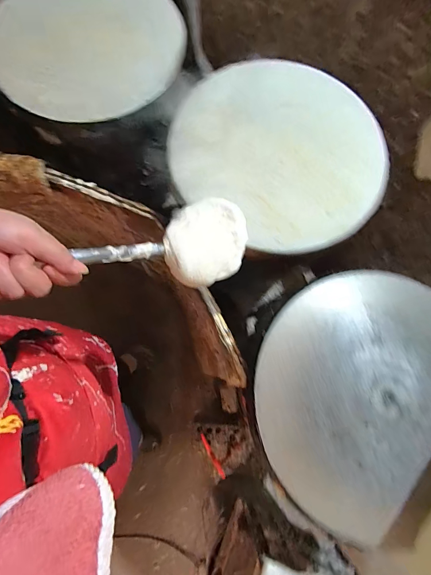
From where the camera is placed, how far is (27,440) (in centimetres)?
32.0

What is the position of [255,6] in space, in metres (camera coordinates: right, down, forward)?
(0.127, -0.902, 1.021)

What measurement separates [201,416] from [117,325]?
49.3 centimetres

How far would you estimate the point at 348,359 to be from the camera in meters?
0.506

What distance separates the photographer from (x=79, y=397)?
1.469ft

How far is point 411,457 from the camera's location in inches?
18.98

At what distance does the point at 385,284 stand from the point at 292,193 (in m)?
0.214

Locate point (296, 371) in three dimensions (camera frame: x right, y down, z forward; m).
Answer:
(0.121, 0.126, 0.497)

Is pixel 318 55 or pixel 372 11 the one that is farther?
pixel 318 55

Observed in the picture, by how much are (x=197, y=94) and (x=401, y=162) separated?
1.537 feet

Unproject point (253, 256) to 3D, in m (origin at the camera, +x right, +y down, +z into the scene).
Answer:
(0.119, -0.098, 1.024)

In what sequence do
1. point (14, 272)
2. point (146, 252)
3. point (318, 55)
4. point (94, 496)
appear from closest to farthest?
point (94, 496) < point (14, 272) < point (146, 252) < point (318, 55)

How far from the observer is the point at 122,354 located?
1.249m

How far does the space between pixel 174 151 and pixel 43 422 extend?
17.76 inches

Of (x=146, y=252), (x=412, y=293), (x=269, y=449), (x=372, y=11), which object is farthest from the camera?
(x=372, y=11)

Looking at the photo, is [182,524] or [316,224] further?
[182,524]

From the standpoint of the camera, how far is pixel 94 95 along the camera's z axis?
60.2cm

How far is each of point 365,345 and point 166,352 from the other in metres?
0.929

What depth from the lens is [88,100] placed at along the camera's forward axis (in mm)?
595

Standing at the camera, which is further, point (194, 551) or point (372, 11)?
point (194, 551)

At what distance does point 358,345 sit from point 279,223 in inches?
9.04

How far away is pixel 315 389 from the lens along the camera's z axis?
492mm

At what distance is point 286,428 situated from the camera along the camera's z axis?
483 mm
